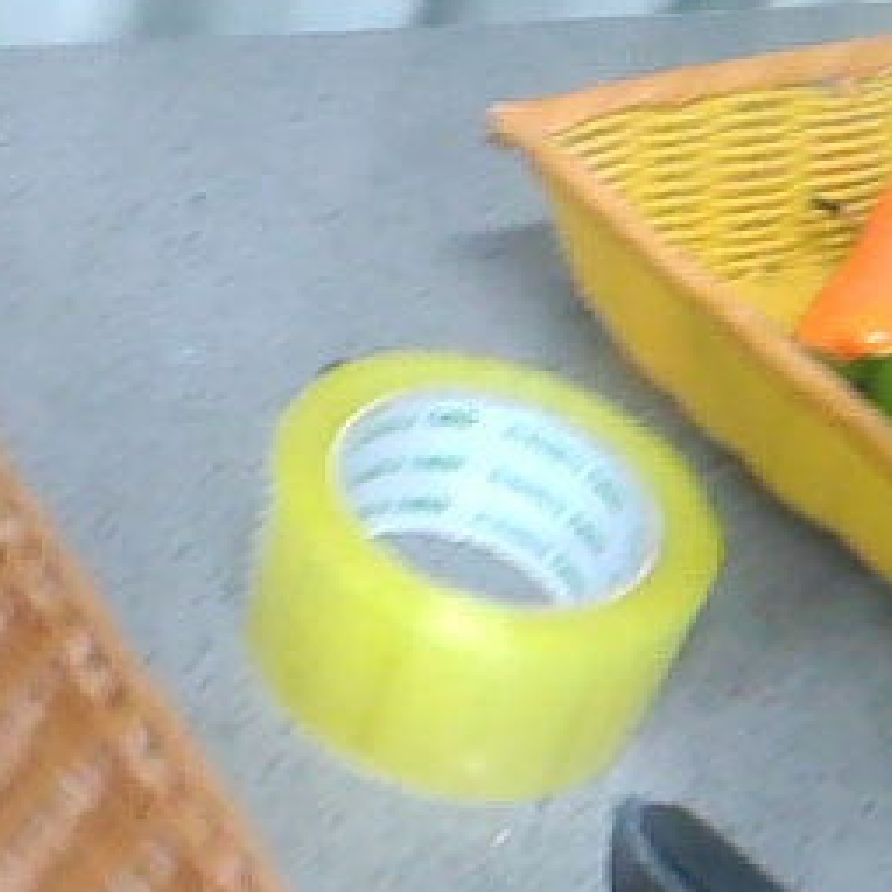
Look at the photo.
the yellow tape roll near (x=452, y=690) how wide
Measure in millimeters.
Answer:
Approximately 99 millimeters.
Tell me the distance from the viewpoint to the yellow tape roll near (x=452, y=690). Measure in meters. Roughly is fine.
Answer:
Approximately 0.38 meters.
